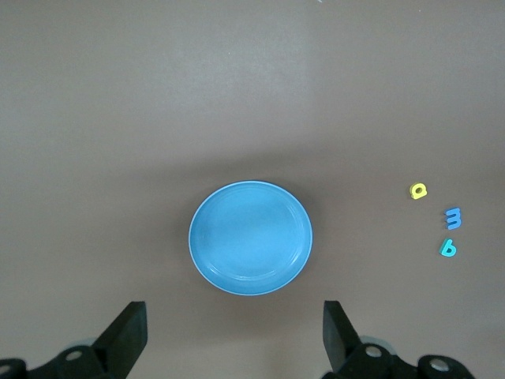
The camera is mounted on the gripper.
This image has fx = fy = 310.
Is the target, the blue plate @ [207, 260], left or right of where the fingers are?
left
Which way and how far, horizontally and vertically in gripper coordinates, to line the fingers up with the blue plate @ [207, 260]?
left 0.070 m, then down 0.081 m
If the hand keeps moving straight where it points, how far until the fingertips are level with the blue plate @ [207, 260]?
0.339 m
